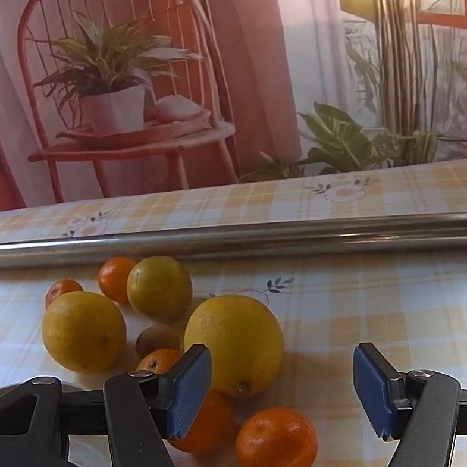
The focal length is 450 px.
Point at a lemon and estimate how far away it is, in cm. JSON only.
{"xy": [235, 345], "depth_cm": 22.5}
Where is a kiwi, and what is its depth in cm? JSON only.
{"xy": [157, 339], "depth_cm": 27.1}
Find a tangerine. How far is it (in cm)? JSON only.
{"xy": [276, 440], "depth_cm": 19.2}
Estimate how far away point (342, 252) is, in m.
0.334
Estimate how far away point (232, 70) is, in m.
0.682
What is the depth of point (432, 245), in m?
0.318
